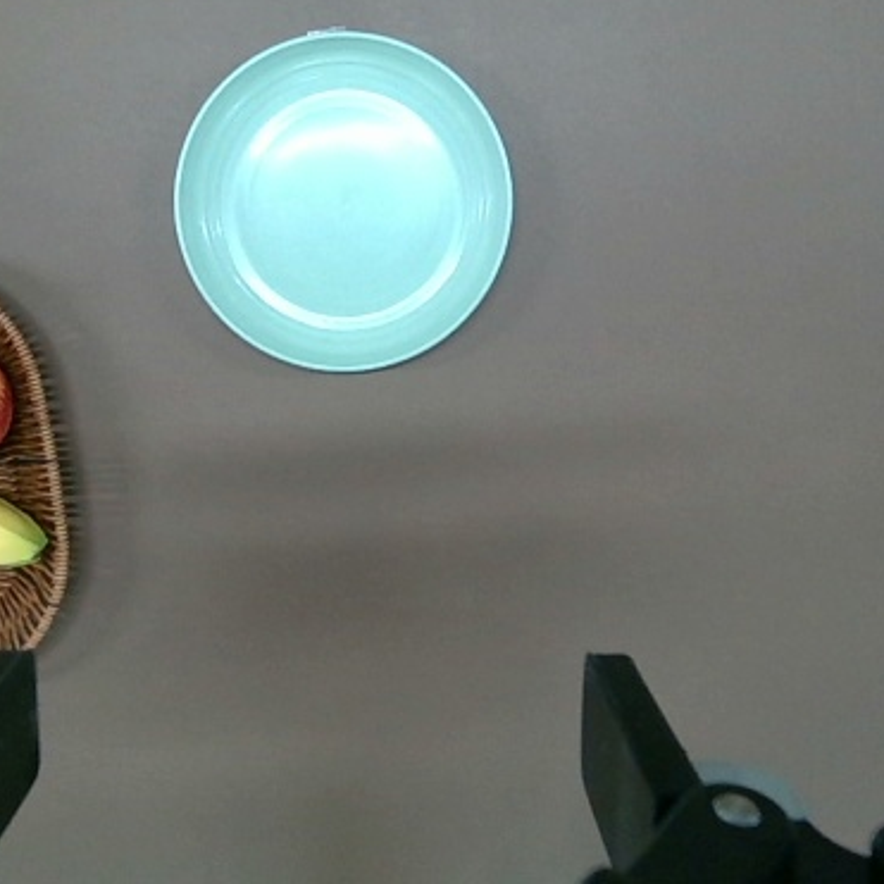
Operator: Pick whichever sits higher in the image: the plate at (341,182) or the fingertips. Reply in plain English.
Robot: In the image, the plate at (341,182) appears higher than the fingertips.
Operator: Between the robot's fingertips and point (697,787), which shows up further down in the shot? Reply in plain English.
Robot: Point (697,787) is further down in the shot.
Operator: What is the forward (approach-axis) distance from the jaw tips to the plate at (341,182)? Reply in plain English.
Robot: The fingertips would draw level with the plate at (341,182) after a forward move of 40.6 centimetres.
